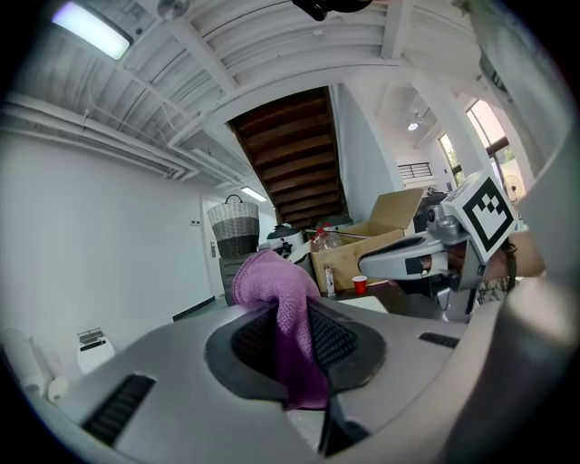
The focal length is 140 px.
Query: Now determine: the spot at (193,130) or the spot at (359,290), which is farther from the camera?
Result: spot at (193,130)
Query: Tell me: the spot at (247,175) or the spot at (196,186), which is nearer the camera?
Result: spot at (196,186)
Query: Is the spot at (302,138) nearer to the point the photo was taken from than the spot at (314,177)? Return a boolean.
Result: True
Query: depth of the spot at (175,262)
Measure in feet. Leave out the unit.
Result: 5.6
Query: Tell me how far it is between the spot at (196,186) and the spot at (359,290). Measure in feet. Leave out the unit.
Result: 10.1
